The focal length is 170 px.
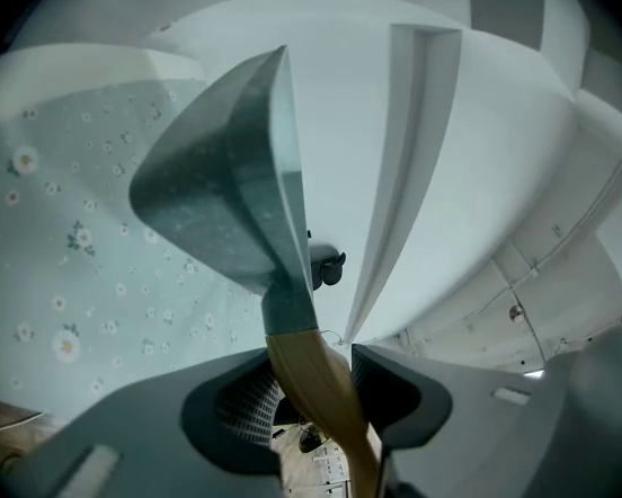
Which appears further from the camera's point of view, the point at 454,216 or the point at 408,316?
the point at 408,316

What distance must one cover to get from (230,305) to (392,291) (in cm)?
148.3

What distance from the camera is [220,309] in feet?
0.88

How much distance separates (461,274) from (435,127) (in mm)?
2000

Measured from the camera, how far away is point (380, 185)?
76.9 centimetres

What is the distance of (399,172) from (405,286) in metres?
1.11

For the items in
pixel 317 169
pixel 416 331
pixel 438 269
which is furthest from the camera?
pixel 416 331

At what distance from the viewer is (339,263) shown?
0.97 metres

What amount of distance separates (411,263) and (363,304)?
108.6 centimetres

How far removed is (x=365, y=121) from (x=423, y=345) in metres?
4.62

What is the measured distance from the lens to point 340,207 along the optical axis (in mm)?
835

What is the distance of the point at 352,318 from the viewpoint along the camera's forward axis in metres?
2.41

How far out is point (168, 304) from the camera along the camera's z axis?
0.16m

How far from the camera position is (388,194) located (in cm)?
81.7

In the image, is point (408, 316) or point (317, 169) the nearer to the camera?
point (317, 169)

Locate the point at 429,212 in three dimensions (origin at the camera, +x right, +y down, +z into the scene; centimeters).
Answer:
(58.6, -19.2, 73.8)

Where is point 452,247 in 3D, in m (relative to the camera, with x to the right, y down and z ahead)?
(1.085, -0.034, 1.083)

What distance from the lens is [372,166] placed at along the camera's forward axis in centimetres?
68.9

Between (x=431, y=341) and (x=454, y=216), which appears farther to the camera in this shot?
(x=431, y=341)

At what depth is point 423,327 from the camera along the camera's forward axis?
10.560ft

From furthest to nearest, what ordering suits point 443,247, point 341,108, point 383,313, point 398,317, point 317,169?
point 398,317 > point 383,313 > point 443,247 > point 317,169 > point 341,108

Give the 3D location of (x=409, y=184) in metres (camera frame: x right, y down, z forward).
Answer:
(0.475, -0.323, 0.739)

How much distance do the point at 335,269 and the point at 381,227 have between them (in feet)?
1.29
